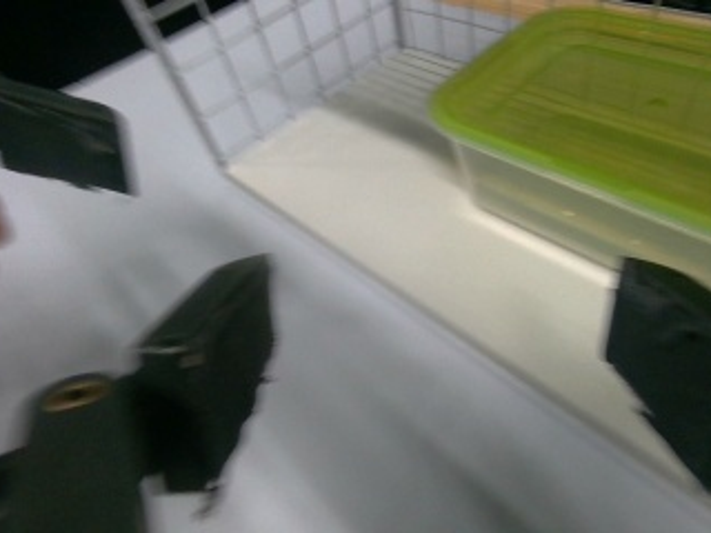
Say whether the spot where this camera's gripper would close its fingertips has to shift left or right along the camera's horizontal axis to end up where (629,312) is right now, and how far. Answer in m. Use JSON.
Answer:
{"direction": "right", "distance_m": 0.033}

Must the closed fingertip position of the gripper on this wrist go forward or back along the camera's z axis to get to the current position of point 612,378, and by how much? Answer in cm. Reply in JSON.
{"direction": "forward", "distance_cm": 4.2}

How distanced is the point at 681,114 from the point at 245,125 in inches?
9.90

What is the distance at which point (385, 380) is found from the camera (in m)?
0.188

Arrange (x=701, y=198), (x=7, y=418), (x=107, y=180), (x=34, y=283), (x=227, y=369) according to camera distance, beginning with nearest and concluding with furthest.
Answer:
(x=227, y=369) → (x=107, y=180) → (x=701, y=198) → (x=7, y=418) → (x=34, y=283)

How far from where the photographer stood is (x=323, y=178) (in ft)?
0.831

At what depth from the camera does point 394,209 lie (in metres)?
0.228

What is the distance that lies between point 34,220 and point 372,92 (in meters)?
0.221

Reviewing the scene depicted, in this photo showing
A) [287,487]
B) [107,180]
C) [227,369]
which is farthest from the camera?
[287,487]

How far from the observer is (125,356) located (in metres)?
0.225

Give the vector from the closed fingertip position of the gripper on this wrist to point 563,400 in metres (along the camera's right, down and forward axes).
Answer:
(0.051, 0.038, 0.043)

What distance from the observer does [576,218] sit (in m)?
0.178

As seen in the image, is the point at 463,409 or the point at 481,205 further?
the point at 481,205

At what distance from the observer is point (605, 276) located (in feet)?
0.585

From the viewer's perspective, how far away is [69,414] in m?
0.061

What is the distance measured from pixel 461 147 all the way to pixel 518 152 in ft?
0.108

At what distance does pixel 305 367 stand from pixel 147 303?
0.095m

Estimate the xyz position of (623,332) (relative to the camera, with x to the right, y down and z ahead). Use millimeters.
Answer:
(50, 12, 87)

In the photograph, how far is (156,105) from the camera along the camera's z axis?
14.66 inches

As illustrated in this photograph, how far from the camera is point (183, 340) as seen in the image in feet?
0.219

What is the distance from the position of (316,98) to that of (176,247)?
0.125m

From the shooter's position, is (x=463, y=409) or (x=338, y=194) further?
(x=338, y=194)

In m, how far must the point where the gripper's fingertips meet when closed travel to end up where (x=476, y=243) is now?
0.100

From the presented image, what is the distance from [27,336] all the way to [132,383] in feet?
0.727

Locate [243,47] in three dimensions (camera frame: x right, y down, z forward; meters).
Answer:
(-0.090, -0.178, 0.398)

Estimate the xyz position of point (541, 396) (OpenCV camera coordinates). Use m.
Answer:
(0.067, 0.047, 0.169)

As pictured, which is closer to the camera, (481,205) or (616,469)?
(616,469)
